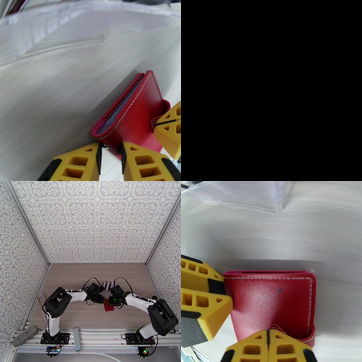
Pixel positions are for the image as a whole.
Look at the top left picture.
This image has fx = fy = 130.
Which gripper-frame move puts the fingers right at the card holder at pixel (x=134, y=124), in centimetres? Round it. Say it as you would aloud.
right: two centimetres, up: two centimetres and forward: one centimetre
